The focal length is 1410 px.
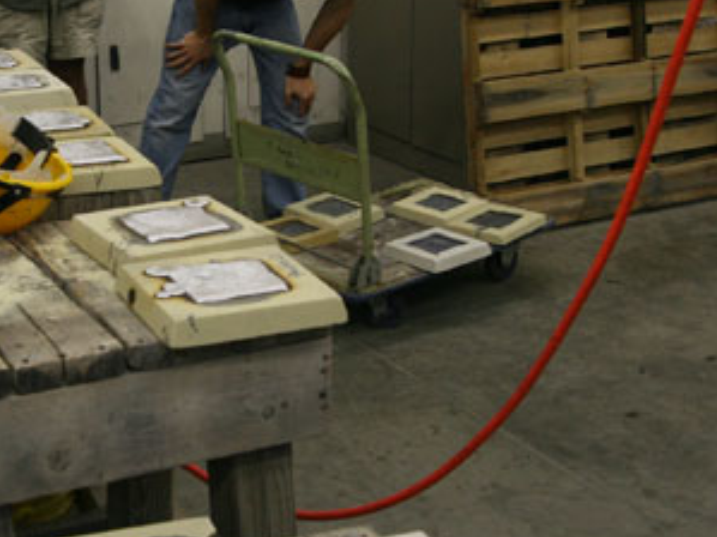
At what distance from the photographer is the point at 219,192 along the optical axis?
20.8ft

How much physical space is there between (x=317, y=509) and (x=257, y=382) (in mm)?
1472

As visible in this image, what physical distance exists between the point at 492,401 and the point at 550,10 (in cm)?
223

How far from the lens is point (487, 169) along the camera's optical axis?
586cm

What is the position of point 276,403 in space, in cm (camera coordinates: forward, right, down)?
(234, -14, 22)

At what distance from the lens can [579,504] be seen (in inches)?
150

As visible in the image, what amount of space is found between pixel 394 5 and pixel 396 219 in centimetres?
159

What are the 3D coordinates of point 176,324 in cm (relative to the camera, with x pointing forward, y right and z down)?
(217, -28, 9)

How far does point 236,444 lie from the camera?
2.33 metres

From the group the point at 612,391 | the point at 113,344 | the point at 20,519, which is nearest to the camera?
the point at 113,344

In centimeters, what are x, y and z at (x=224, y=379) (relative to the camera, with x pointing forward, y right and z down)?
(228, -22, 18)

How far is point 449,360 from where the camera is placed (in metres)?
4.66

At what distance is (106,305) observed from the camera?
2.32 metres

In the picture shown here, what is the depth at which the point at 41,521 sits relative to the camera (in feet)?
10.5

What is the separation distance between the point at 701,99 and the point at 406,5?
1.38 meters

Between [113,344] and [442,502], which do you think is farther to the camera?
[442,502]

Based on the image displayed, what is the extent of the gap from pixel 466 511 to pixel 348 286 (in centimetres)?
118

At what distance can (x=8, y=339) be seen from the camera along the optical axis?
2171mm

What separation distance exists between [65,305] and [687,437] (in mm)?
2400

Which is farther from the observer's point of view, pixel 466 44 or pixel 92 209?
pixel 466 44

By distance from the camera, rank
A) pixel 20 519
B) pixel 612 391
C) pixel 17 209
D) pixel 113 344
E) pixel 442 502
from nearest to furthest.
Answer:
pixel 113 344 < pixel 17 209 < pixel 20 519 < pixel 442 502 < pixel 612 391

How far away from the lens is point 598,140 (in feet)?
20.3

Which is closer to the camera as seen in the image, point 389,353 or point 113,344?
point 113,344
